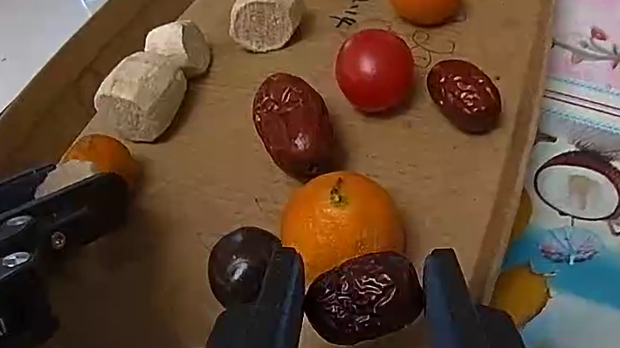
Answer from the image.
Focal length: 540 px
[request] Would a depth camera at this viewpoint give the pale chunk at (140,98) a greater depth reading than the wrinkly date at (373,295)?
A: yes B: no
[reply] A: yes
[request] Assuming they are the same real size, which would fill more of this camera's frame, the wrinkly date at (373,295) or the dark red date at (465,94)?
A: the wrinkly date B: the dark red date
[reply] A: the wrinkly date
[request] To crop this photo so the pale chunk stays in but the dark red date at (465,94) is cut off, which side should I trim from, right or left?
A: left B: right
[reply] B: right
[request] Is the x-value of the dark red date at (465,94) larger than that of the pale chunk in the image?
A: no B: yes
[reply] B: yes
